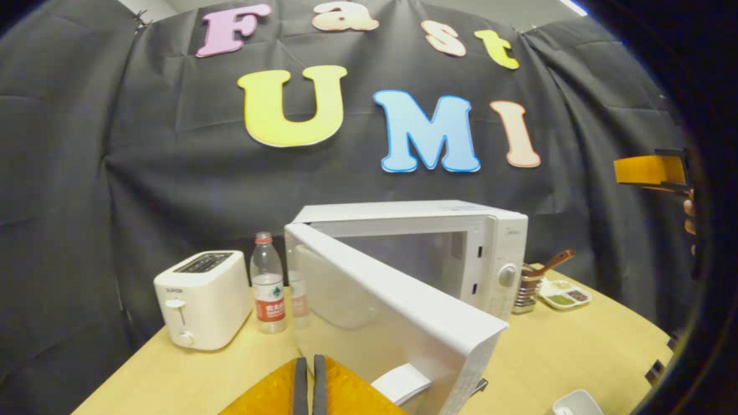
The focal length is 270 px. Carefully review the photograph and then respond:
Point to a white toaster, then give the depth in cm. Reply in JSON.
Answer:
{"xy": [202, 297], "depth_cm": 38.3}

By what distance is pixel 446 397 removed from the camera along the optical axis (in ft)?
0.329

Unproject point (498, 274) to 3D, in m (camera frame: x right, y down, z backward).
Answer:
(0.267, 0.140, -0.479)

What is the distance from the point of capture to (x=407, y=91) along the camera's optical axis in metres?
0.882

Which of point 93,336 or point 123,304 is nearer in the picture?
point 93,336

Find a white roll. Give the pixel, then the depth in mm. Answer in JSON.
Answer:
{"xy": [403, 382], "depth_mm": 112}

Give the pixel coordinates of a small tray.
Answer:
(564, 294)

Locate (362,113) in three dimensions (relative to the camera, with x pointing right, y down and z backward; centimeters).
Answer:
(-0.7, -35.4, -84.1)

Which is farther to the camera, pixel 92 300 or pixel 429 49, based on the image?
pixel 429 49

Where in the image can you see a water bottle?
(267, 283)

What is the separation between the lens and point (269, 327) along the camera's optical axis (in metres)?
0.497

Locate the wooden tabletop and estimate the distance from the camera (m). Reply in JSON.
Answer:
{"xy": [174, 387], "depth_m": 0.253}

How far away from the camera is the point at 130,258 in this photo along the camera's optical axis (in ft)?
2.025

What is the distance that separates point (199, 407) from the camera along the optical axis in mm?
226

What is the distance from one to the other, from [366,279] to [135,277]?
91.9 centimetres

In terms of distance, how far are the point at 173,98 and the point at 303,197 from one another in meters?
0.622

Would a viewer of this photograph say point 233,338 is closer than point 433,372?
No

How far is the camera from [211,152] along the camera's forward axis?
705mm

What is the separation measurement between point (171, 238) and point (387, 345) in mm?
817

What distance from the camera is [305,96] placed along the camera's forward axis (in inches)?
31.34

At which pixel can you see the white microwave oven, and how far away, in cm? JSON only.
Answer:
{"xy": [433, 246], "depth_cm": 59.5}

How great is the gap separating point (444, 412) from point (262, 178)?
0.779 meters

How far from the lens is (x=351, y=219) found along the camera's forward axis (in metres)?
0.434
